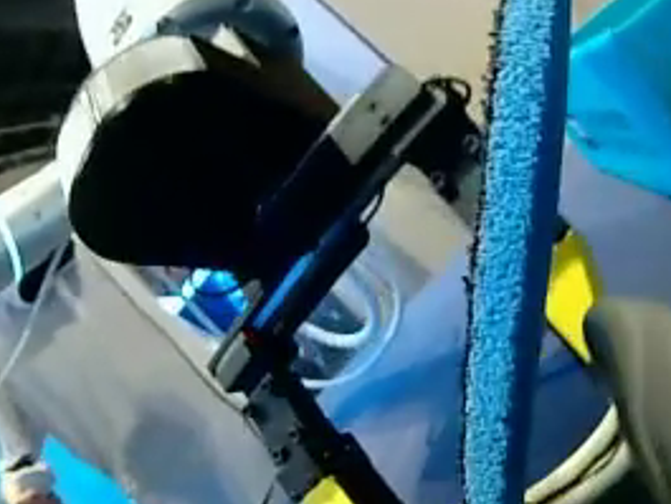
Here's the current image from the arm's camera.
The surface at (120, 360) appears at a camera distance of 34.3 in.
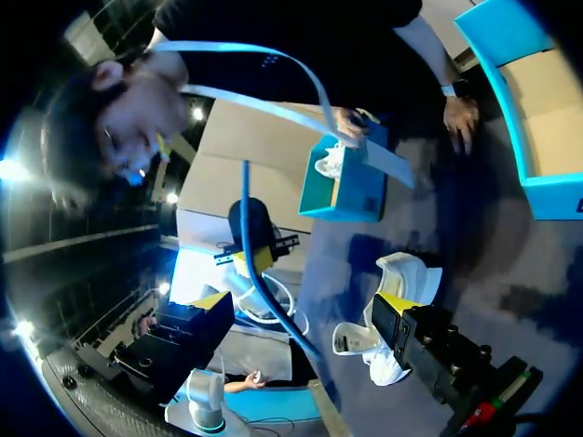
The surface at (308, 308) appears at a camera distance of 35.0 in.
